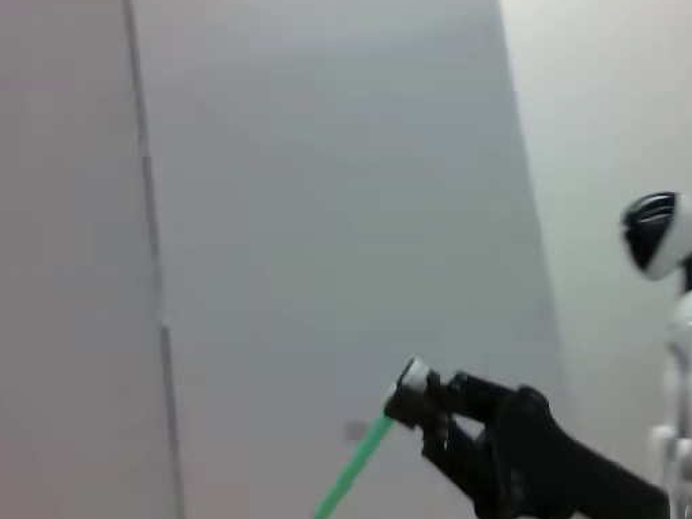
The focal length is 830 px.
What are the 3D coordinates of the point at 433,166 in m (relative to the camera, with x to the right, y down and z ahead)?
(0.088, -0.093, 0.832)

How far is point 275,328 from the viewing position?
858mm

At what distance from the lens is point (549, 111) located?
2.584 m

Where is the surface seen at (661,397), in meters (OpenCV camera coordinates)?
(0.901, 0.394, 2.422)

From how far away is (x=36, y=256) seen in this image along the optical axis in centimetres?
71.1

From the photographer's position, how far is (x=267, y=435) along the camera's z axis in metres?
0.849

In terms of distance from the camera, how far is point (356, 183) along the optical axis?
850mm

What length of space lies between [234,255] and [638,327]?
1.854 meters

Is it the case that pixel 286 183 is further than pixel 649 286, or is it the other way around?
pixel 649 286

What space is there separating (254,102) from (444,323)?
1.015 ft

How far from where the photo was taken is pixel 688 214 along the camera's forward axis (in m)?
1.970

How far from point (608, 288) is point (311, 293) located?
5.944 ft

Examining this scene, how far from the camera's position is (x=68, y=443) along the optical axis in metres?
0.710

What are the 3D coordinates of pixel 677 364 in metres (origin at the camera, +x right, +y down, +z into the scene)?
(0.783, 0.248, 2.002)

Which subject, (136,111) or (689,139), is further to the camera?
(689,139)

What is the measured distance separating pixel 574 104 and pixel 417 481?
6.556 ft

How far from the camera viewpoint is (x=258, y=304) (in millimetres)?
866

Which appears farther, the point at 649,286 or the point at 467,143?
the point at 649,286

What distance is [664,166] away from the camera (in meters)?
2.497

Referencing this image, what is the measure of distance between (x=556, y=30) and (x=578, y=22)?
0.223 feet

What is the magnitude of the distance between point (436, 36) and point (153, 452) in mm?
508
